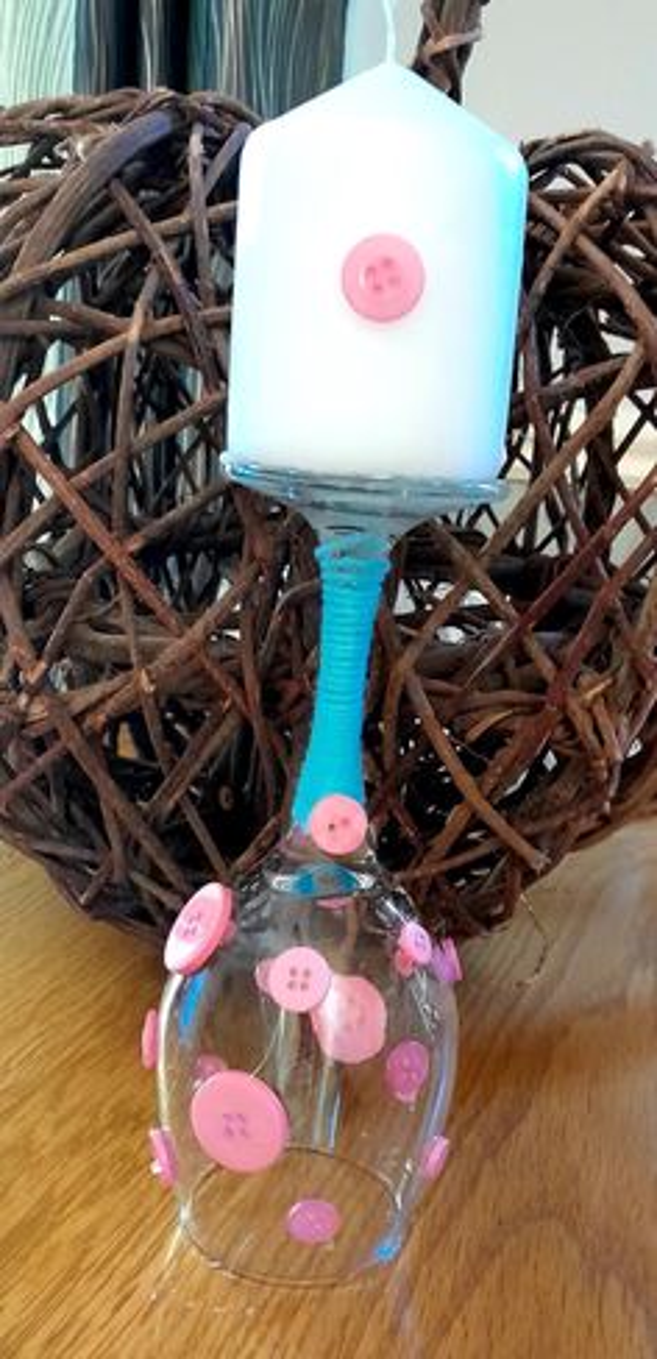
<question>How far does the light pink button @ (352, 1020) lie from the point of view of this shot?</question>
<answer>Around 551 millimetres.</answer>
<question>How far does the white pillar candle lie from the point of view of this shot?</question>
<answer>Around 490 millimetres.</answer>
<question>How far does the surface at (563, 1143) lie from the point of view of this shot?</question>
<answer>Around 613 millimetres.</answer>
<question>How far does the surface at (624, 669) lie from the point of view of this shot?</question>
<answer>Around 607 millimetres.</answer>
<question>How far does the blue glass stem lie from the point of view of this shot?</question>
<answer>Around 541 millimetres.</answer>
<question>How far does the surface at (254, 463) lie from the point of view of this shot?</question>
<answer>Around 512 millimetres.</answer>
<question>Range to the surface at (76, 1098)?</question>
<answer>Around 619 millimetres.</answer>
